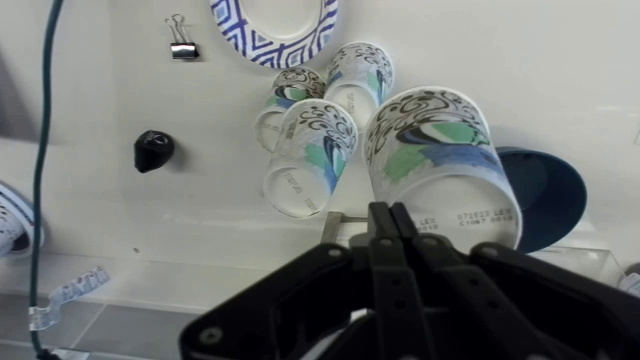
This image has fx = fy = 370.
Distance of pixel (238, 100) from the lens?
Answer: 53.8 centimeters from the camera.
Along the viewing direction, how far away is pixel (4, 209)?
Answer: Depth: 72.7 centimeters.
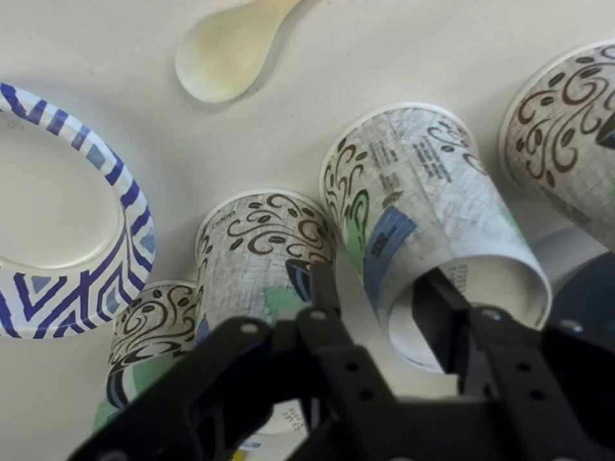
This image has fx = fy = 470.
Distance of pixel (462, 419) from the lens?
Answer: 9.1 centimeters from the camera.
Along the viewing direction, how far away is pixel (283, 353)?
Answer: Depth: 11.8 centimeters.
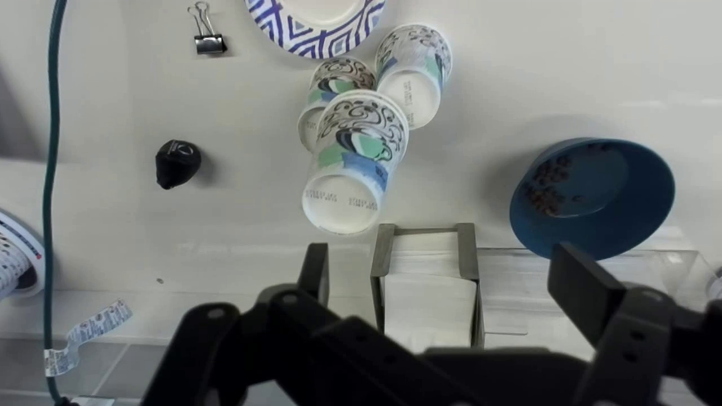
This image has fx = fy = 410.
Distance of pixel (519, 97) from the lens?
Answer: 48.7 centimeters from the camera.
Along the viewing direction, how far away is pixel (646, 326)?
Answer: Depth: 9.6 centimeters.
